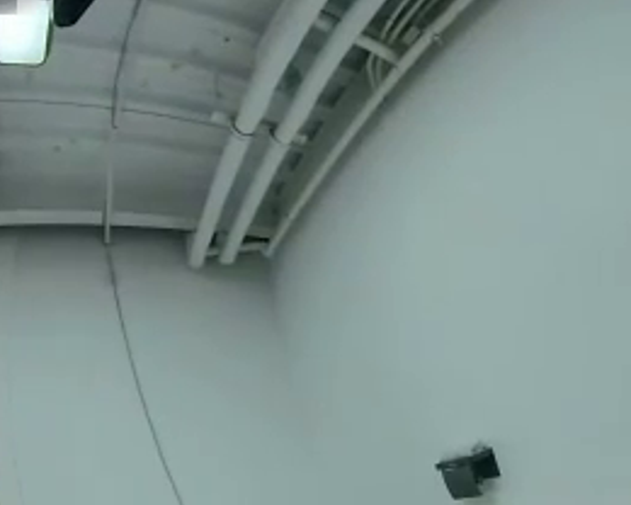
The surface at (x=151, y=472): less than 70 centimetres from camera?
Nope.

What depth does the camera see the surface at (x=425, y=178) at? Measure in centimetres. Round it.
134 centimetres.

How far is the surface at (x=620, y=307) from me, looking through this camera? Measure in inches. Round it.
27 inches.

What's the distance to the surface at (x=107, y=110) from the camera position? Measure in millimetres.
1738 millimetres.

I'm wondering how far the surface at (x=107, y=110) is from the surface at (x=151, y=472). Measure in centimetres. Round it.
165 centimetres.

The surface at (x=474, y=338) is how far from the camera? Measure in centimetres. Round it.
105 centimetres.

